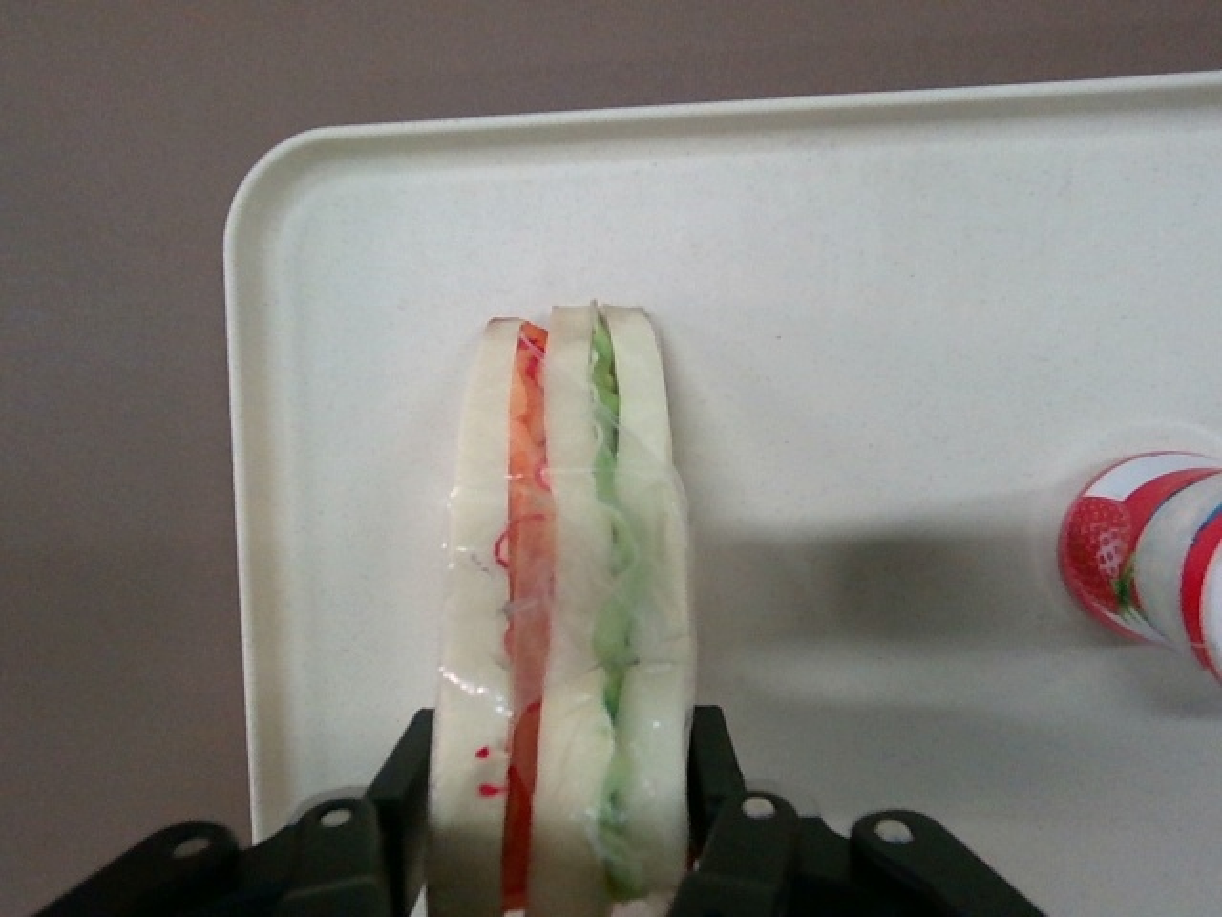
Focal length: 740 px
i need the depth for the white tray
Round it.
About 8 inches from the camera.
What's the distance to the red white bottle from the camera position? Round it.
About 6 inches from the camera.
